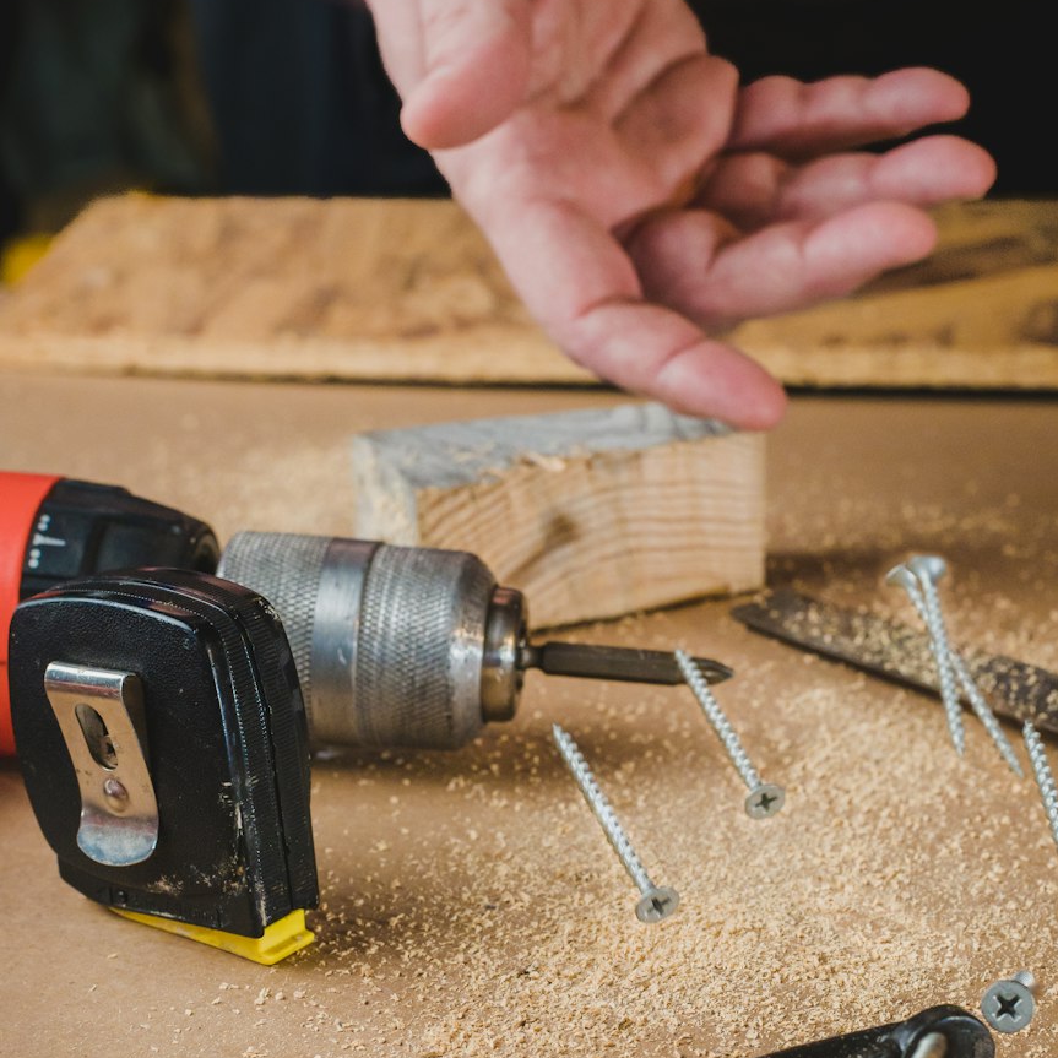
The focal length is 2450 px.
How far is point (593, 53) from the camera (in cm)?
61.9
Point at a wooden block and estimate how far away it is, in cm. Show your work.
Pixel: (575, 504)
Edge pixels: (358, 482), (764, 522)
Size in the image = √((764 - 358)² + (522 - 482)²) = 408 px
True size ≈ 9.4 cm
Distance from the camera = focal length · true size / size in the image = 2450 · 9.4 / 408 = 56.4 cm
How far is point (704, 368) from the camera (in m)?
0.53
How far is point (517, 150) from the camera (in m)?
0.59
